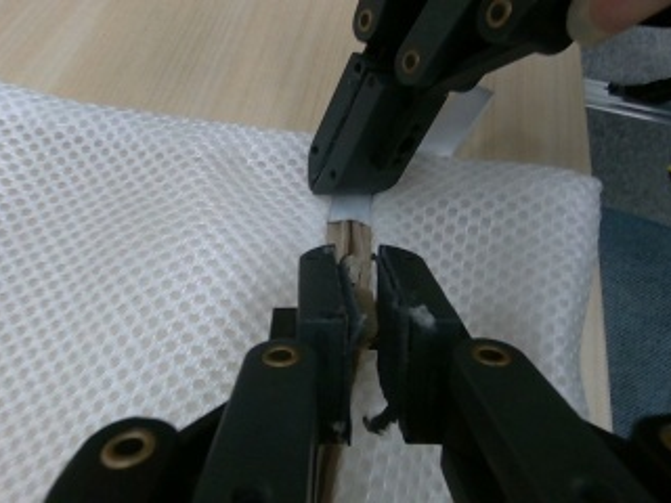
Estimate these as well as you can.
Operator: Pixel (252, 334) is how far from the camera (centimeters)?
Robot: 11.8cm.
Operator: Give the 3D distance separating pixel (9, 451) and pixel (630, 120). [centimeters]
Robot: 126.3cm.
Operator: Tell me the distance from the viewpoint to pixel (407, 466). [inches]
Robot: 3.7in.
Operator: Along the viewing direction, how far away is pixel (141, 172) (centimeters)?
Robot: 13.9cm.
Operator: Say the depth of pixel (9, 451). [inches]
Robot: 4.0in.
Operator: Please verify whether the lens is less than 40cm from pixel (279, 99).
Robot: Yes.
